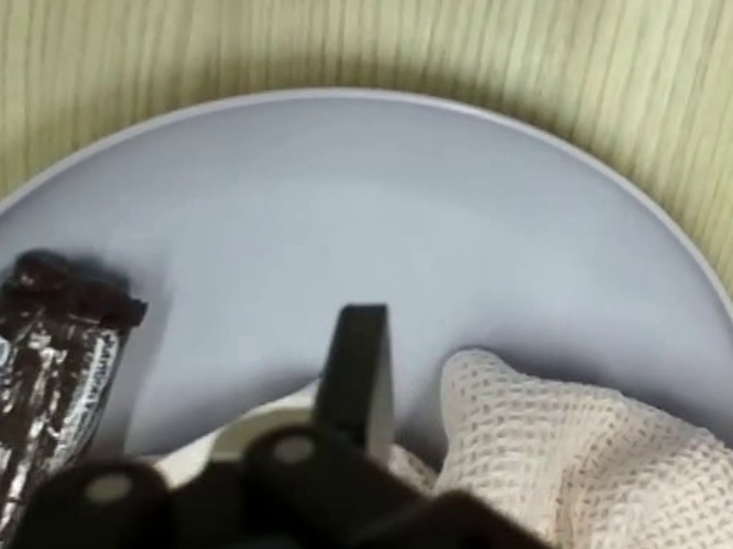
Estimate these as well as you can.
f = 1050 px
(1) So how far away from us is the round grey plate near [352, 207] in this picture?
Solution: 0.291 meters
(2) Estimate the distance that separates the round grey plate near [352, 207] and the spot at pixel [324, 52].
Solution: 0.043 meters
(3) The spot at pixel [26, 526] is how far from the spot at pixel [220, 402]?
Solution: 0.212 meters
(4) checking depth order, the spot at pixel [220, 402] or the spot at pixel [278, 132] nearer the camera?
Solution: the spot at pixel [278, 132]
(5) the depth at the spot at pixel [26, 526]?
Solution: 0.105 meters
(6) Depth to the spot at pixel [679, 515], please.
Solution: 0.296 meters
(7) Camera-to-spot at pixel [666, 132] range?
Solution: 0.290 meters
